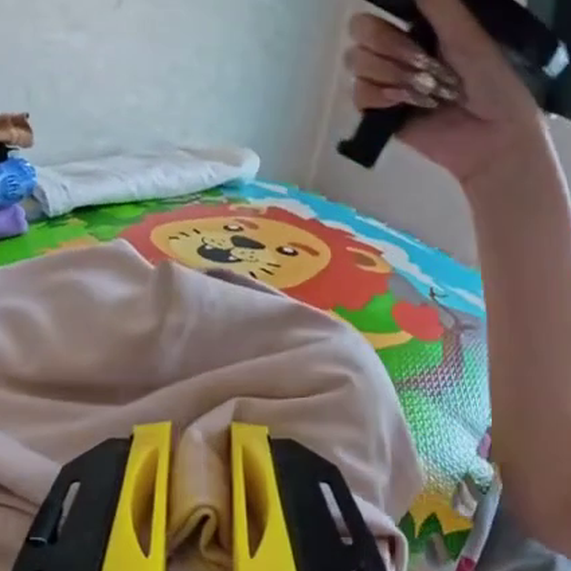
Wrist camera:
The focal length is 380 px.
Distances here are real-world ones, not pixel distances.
How far is it from pixel (218, 246) over to pixel (43, 105)? Roughly is fine.
Answer:
Estimated: 0.6m.
How far is it from pixel (329, 167) over to pixel (392, 156)? Roughly is fine.
Answer:
Estimated: 0.3m.
How far is it from pixel (415, 173) over to pixel (242, 96)? Roughly is fine.
Answer:
Estimated: 0.8m.
